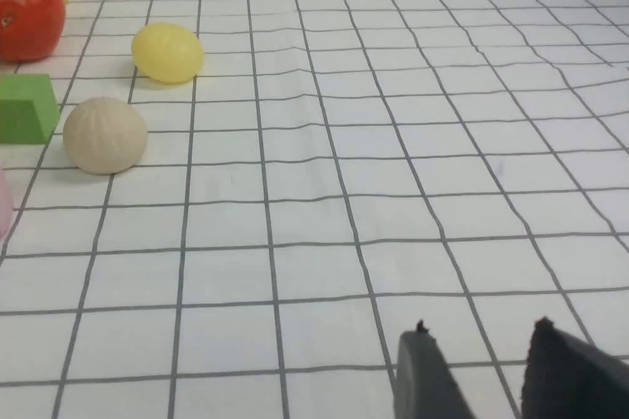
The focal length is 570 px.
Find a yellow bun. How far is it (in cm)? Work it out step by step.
Location: (166, 52)
Endpoints: (131, 53), (204, 53)
Size in pixels = 204 − 131 = 73 px
Actual size ≈ 5.5 cm
Distance from the camera = focal length × actual size ÷ size in pixels = 570 × 5.5 ÷ 73 = 42.9 cm
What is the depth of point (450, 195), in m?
0.342
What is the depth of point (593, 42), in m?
0.491
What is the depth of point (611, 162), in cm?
36.5
